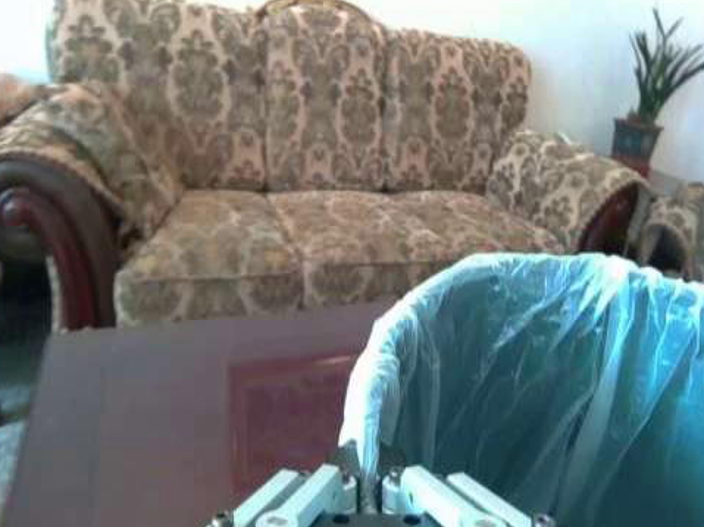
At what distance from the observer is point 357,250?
1584 mm

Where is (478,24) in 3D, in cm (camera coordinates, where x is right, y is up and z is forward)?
(65.4, 92.9, 255.2)

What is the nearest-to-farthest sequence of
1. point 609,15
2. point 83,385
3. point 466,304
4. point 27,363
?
1. point 466,304
2. point 83,385
3. point 27,363
4. point 609,15

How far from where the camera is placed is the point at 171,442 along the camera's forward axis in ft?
2.380

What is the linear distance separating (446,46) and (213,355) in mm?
1707

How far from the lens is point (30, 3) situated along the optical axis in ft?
6.084

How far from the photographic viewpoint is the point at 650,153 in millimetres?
2889

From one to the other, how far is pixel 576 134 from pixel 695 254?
4.255 ft

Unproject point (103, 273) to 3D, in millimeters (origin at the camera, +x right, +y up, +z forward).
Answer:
(-704, -22, 1339)

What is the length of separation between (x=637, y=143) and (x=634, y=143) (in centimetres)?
1.5

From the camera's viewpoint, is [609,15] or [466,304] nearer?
[466,304]

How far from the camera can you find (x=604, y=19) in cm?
282.6

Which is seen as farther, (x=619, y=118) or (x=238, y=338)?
(x=619, y=118)

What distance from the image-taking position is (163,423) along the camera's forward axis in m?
0.756

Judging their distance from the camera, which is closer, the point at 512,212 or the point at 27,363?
the point at 27,363

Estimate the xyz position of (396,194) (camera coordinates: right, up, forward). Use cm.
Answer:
(19.5, 22.9, 215.2)

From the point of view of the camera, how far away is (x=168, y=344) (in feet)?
3.094

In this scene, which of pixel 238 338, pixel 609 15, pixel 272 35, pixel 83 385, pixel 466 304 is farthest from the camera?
pixel 609 15

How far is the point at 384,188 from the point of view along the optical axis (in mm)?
2166

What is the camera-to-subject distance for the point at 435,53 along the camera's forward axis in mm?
2192

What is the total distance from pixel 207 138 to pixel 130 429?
1.267 meters

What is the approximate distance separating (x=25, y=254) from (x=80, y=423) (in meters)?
0.719

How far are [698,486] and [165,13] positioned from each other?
1.911 m
